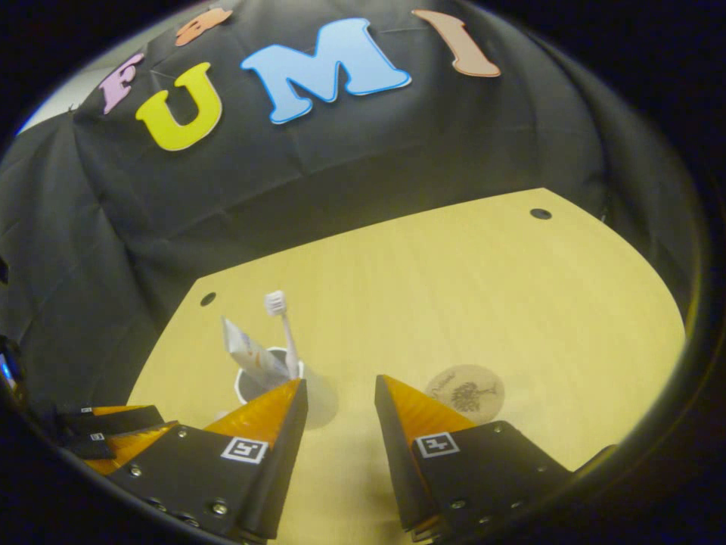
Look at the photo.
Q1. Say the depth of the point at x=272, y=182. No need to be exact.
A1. 55 centimetres

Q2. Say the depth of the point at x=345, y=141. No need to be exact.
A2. 49 centimetres

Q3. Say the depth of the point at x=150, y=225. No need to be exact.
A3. 60 centimetres

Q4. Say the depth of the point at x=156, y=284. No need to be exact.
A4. 76 centimetres

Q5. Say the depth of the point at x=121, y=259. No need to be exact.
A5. 63 centimetres

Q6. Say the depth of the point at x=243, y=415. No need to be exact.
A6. 9 centimetres

